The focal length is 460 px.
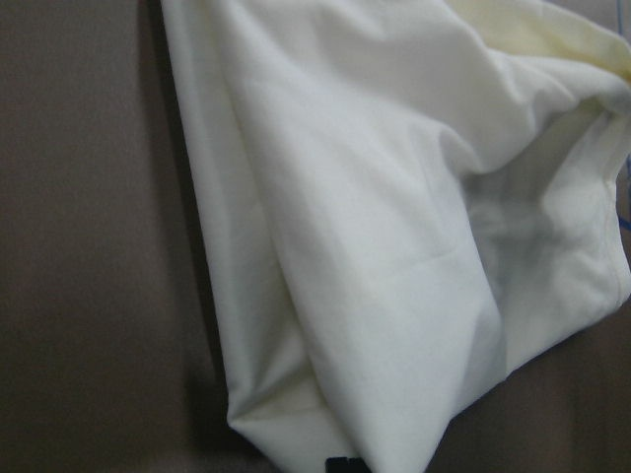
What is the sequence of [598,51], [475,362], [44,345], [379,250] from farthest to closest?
[598,51] → [475,362] → [379,250] → [44,345]

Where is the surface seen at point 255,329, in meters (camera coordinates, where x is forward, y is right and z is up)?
(0.165, -0.022, -0.033)

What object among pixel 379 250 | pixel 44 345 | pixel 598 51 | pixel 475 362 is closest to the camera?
pixel 44 345

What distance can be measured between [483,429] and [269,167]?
0.211 meters

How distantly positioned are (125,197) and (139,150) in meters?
0.017

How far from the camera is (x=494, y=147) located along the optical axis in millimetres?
241

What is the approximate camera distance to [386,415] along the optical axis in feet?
0.526

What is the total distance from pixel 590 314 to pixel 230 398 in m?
0.255

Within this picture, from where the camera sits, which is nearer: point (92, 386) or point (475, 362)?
point (92, 386)

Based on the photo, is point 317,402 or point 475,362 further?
point 475,362

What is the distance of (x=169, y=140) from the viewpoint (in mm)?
159

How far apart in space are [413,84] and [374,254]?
9.0 cm

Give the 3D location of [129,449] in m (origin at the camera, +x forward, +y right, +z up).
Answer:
(0.142, -0.058, -0.066)

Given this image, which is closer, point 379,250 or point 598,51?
point 379,250

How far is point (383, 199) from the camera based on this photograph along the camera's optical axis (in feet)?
0.589

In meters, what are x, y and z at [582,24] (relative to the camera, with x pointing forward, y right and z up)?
(0.275, 0.161, 0.130)

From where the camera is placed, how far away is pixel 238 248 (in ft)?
0.537

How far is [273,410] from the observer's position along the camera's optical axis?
163mm

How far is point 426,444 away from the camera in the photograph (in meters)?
0.170

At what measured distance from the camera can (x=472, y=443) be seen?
262mm

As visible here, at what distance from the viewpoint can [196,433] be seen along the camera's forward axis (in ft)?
0.513
